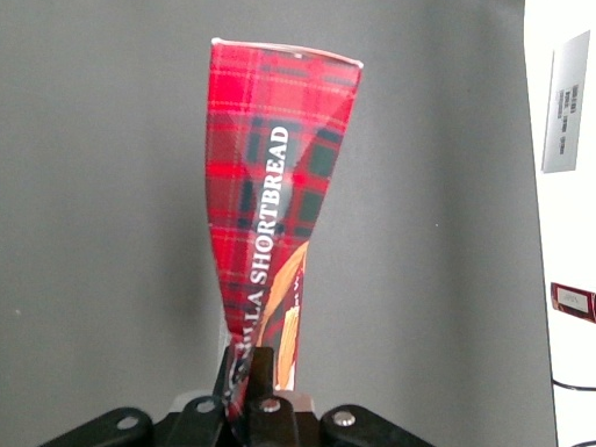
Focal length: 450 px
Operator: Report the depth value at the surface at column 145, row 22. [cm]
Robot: 54.6 cm
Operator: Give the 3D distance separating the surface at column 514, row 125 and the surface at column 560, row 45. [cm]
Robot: 11.9 cm
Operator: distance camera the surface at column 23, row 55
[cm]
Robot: 53.4 cm
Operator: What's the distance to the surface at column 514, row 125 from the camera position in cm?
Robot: 59.2 cm
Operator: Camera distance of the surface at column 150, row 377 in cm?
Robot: 56.3 cm
